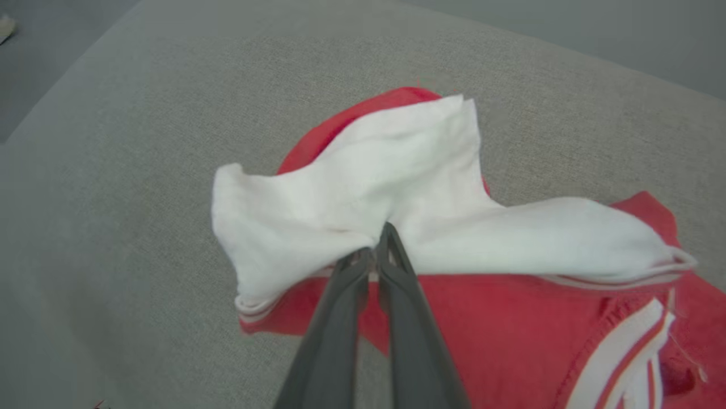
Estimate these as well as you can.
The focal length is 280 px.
Quick one: depth of the spot at x=379, y=71 in mm? A rough figure will do. Just the number. 267
For this image, determine the depth of the spot at x=98, y=313. Give it in mm. A rough figure will do. Just the number. 233
Find the depth of the spot at x=288, y=101. Give it in mm. A rough figure will do. Just the number. 266
Find the distance between the spot at x=642, y=182 and the camera. Give it in mm. A rough figure will do. Just the number. 199
In this photo, does the spot at x=186, y=364 lie less than 110 millimetres from the point the shot was taken from? Return a boolean. false
How far away does the spot at x=196, y=154 sit from the point where this was shot in mm? A rough figure will do. Just the number. 261
What is the Euclidean distance between the spot at x=98, y=313 and the spot at x=196, y=154 in mm? A rough figure will do. Just the number. 163
